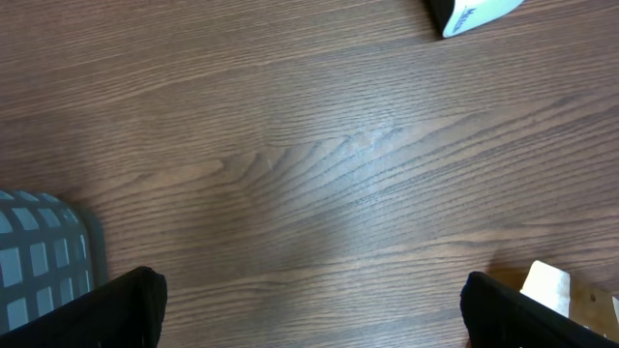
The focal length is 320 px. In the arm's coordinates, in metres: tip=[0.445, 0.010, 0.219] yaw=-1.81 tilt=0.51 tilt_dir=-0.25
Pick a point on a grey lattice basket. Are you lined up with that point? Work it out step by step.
Grey lattice basket: pixel (52, 251)
Going straight down, the gripper lands at: (307, 220)
Error right in the picture ≈ -0.190 m
Error up in the picture ≈ -0.018 m
Picture right, in the arm's axes = (cos(yaw), sin(yaw)) = (cos(-1.81), sin(-1.81)) = (-0.237, -0.972)
Picture up, in the arm's axes = (-sin(yaw), cos(yaw)) = (0.972, -0.237)
Move = error right × picture right + error up × picture up = -0.190 × (-0.237, -0.972) + (-0.018) × (0.972, -0.237) = (0.028, 0.189) m
New position = tip + move = (0.445, 0.010) + (0.028, 0.189) = (0.473, 0.199) m
Length of the move = √(0.028² + 0.189²) = 0.191 m
Lined up (within 0.02 m)? 0.191 ≥ 0.02, so no
